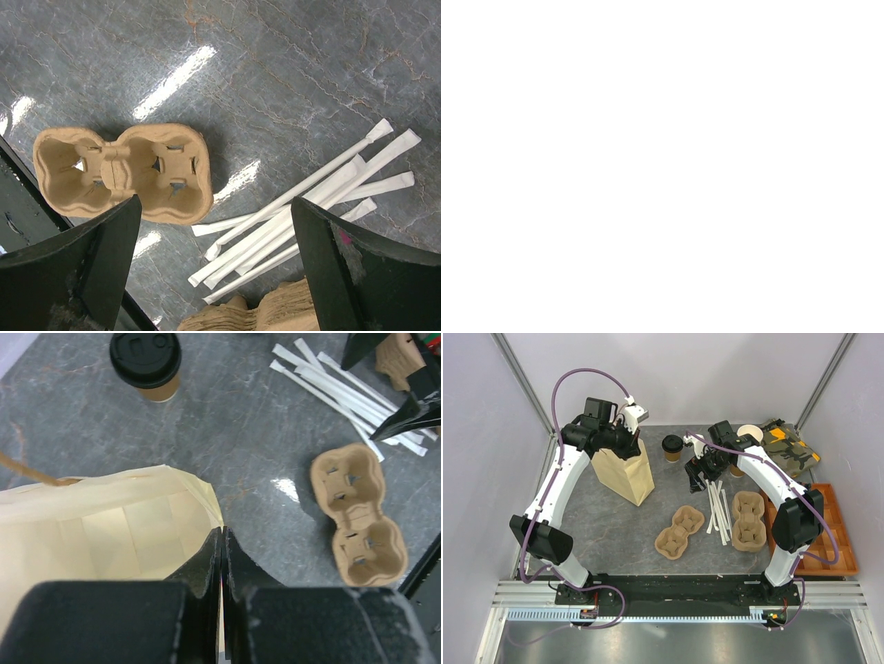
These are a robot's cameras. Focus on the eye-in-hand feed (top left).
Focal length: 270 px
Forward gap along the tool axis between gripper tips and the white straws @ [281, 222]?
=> 6.2 cm or so.
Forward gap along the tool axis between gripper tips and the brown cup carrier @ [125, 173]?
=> 9.6 cm or so.
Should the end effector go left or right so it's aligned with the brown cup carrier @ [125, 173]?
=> Left, that's it.
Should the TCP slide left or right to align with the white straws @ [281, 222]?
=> The answer is right.
